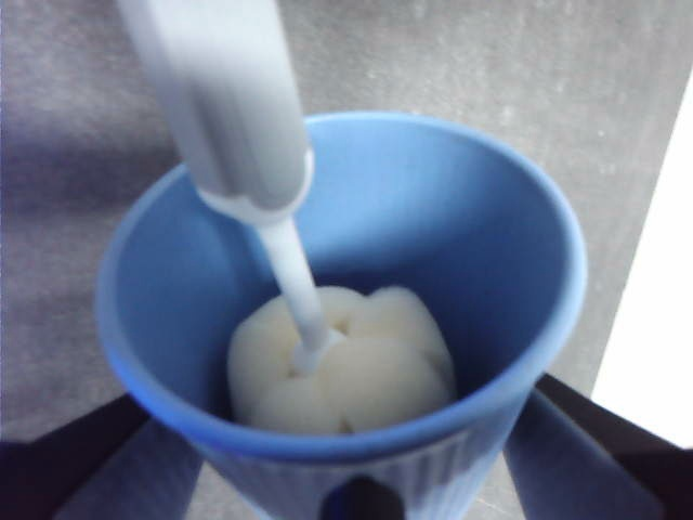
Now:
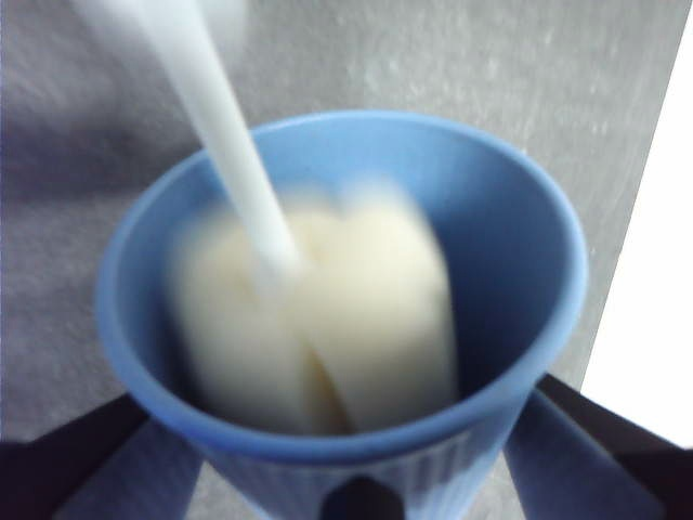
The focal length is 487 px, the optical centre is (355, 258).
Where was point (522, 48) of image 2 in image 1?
[533, 99]
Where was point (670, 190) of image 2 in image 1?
[675, 232]
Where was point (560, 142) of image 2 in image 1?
[567, 186]
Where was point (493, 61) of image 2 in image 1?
[505, 112]
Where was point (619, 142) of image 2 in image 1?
[625, 185]
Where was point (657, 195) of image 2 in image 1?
[662, 237]
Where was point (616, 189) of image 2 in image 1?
[621, 230]
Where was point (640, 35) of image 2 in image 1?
[645, 85]
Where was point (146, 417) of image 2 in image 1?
on the gripper
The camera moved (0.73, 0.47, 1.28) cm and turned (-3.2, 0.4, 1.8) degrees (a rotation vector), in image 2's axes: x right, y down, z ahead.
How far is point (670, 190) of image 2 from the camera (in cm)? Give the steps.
Match in image 1: (675, 232)
Lens distortion: small
Without the rotation = (675, 232) rotated by (3.2, -0.4, -1.8) degrees = (670, 195)
Shift in y = 195 - 190 = 5 px, too small to triangulate
Estimated depth: about 59.1 cm
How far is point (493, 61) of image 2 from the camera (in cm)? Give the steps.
Match in image 1: (505, 112)
Lens distortion: small
Without the rotation = (505, 112) rotated by (3.2, -0.4, -1.8) degrees = (499, 77)
Shift in y = 77 - 61 = 16 px
Pixels from centre = 77 - 258 = -181 px
Depth = (focal length * move down - pixels from centre * move ahead) / shift = (487 * 0.47 - (-181) * 1.28) / 16 = (228.89 - (-231.68)) / 16 = 460.57 / 16 = 28.8 cm
